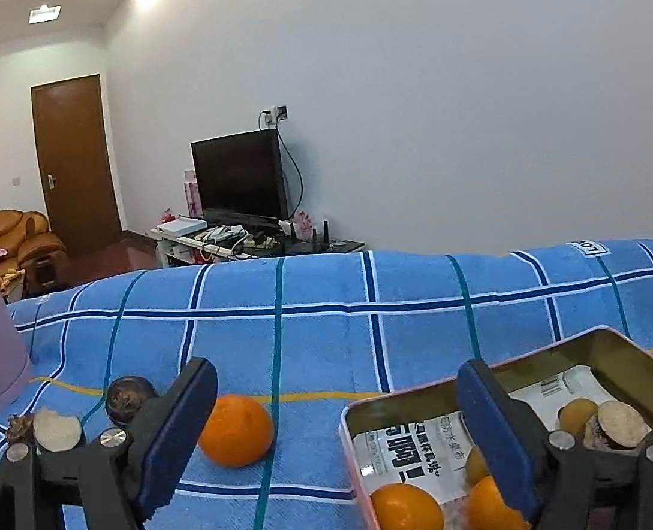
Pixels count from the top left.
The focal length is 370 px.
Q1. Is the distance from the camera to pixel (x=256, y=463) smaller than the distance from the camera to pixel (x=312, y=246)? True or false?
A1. true

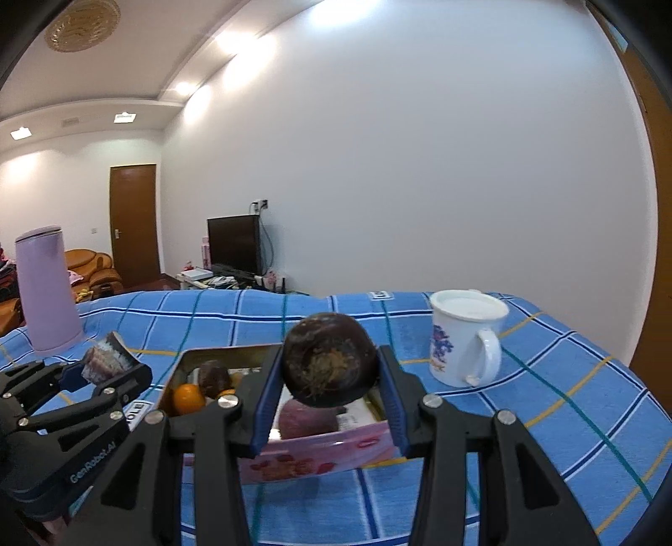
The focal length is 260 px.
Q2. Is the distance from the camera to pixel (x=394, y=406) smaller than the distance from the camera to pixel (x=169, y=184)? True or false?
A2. true

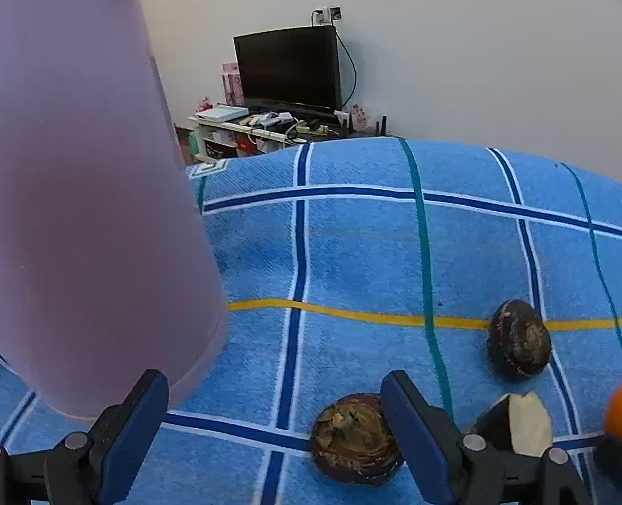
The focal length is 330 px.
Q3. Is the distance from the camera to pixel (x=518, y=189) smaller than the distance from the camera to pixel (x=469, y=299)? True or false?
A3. false

